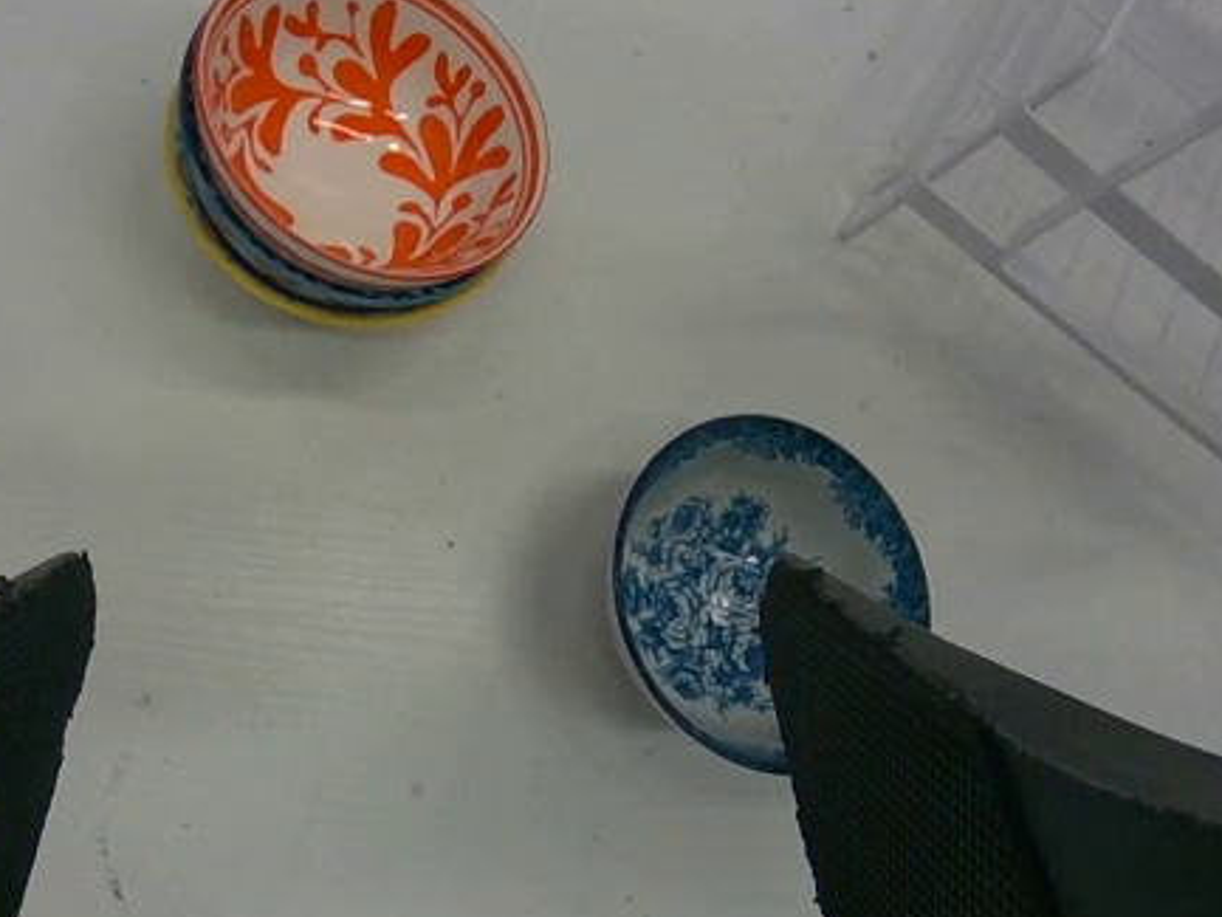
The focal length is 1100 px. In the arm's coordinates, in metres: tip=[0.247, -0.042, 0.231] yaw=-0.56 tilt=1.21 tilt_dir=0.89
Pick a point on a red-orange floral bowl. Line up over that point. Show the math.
Red-orange floral bowl: pixel (373, 122)
Spot straight below the gripper: (233, 757)
Error right in the image ≈ 0.028 m
Error up in the image ≈ 0.212 m
Image right, in the arm's axes = (cos(yaw), sin(yaw)) = (cos(-0.56), sin(-0.56)) = (0.847, -0.531)
Image up, in the arm's axes = (-sin(yaw), cos(yaw)) = (0.531, 0.847)
Move = error right * image right + error up * image up = 0.028 * (0.847, -0.531) + 0.212 * (0.531, 0.847) = (0.136, 0.165) m
Goal = tip + move = (0.247, -0.042) + (0.136, 0.165) = (0.383, 0.123) m
Distance to move = sqrt(0.136^2 + 0.165^2) = 0.214 m
Already lined up (within 0.02 m)? 0.214 >= 0.02, so no
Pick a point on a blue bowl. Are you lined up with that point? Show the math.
Blue bowl: pixel (743, 495)
Spot straight below the gripper: (233, 757)
Error right in the image ≈ 0.175 m
Error up in the image ≈ 0.096 m
Image right, in the arm's axes = (cos(yaw), sin(yaw)) = (cos(-0.56), sin(-0.56)) = (0.847, -0.531)
Image up, in the arm's axes = (-sin(yaw), cos(yaw)) = (0.531, 0.847)
Move = error right * image right + error up * image up = 0.175 * (0.847, -0.531) + 0.096 * (0.531, 0.847) = (0.199, -0.012) m
Goal = tip + move = (0.247, -0.042) + (0.199, -0.012) = (0.446, -0.054) m
Distance to move = sqrt(0.199^2 + (-0.012)^2) = 0.199 m
Lined up (within 0.02 m)? 0.199 >= 0.02, so no
